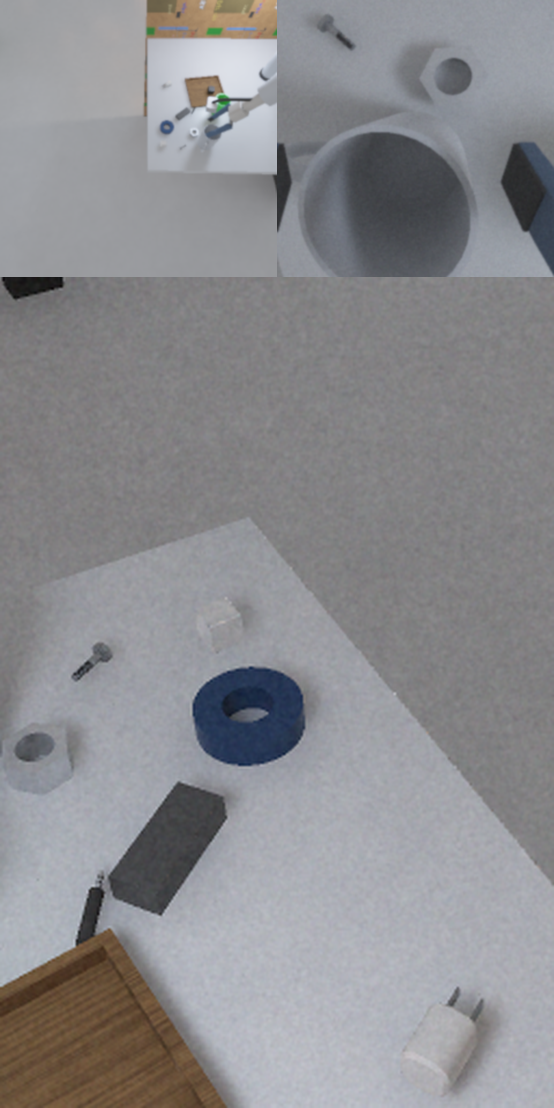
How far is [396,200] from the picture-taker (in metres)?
0.25

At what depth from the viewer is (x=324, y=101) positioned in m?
0.25

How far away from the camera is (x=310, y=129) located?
25.2 cm

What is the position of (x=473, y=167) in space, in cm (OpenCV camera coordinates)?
(4.1, 2.1, 24.2)

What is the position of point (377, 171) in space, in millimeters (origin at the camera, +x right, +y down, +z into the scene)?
(-30, 26, 246)

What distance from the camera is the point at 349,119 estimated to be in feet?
0.81

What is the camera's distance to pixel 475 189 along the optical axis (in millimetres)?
244

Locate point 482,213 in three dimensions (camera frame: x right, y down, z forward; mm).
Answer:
(48, 56, 246)

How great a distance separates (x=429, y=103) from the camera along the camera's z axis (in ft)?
0.79

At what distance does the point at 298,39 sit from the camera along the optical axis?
24.3cm

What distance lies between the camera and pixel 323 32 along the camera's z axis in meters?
0.24

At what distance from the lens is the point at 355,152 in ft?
0.68
